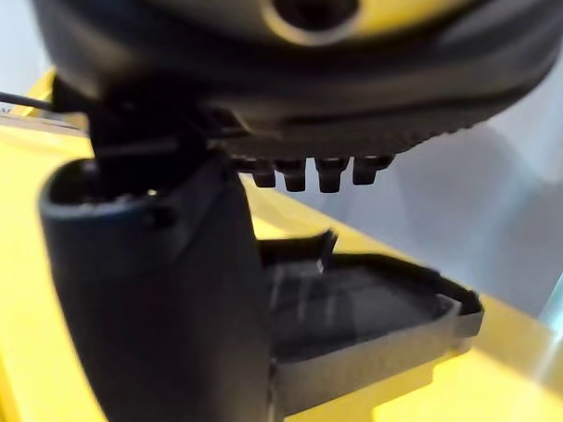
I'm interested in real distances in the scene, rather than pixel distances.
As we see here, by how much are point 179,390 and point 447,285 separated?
229 millimetres

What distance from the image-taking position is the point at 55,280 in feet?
0.189

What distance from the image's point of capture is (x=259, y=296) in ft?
0.250

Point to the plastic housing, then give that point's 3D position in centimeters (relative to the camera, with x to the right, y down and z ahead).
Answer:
[363, 304], at (5.6, 6.4, 18.8)

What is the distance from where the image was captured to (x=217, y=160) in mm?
61

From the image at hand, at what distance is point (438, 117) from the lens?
61 mm

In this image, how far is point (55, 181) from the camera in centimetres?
5.8

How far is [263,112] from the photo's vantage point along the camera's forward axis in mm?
56

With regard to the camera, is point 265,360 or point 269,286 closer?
point 265,360

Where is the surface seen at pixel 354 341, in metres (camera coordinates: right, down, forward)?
(0.036, 0.064, 0.135)

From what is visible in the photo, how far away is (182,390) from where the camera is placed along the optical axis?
60mm

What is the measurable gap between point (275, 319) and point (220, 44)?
143 millimetres

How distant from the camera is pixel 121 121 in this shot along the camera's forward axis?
0.055 m

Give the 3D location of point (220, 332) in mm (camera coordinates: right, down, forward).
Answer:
(-14, 28, 63)

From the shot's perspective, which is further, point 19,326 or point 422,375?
point 422,375

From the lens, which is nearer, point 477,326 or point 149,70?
point 149,70

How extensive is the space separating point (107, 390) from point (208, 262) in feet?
0.118

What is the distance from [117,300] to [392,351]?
14.0 centimetres
